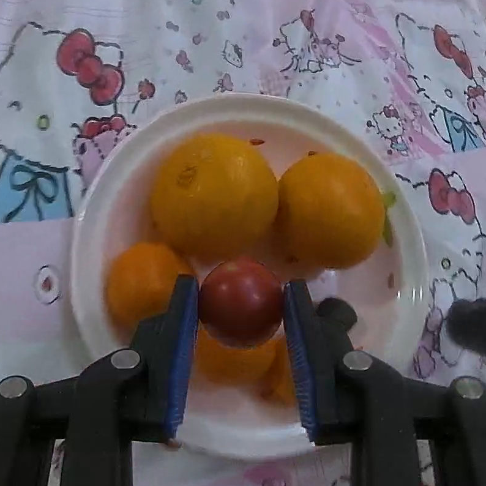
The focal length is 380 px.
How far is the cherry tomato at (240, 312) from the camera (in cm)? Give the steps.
Physical span ≈ 2.9 cm
Endpoints: (240, 257), (240, 346)
Span in pixels = 346 − 257 = 89 px
Distance from the camera = focal length × physical span / span in pixels = 380 × 2.9 / 89 = 12.4 cm
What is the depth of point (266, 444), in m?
0.152
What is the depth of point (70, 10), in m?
0.216
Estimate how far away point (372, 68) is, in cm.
26.7
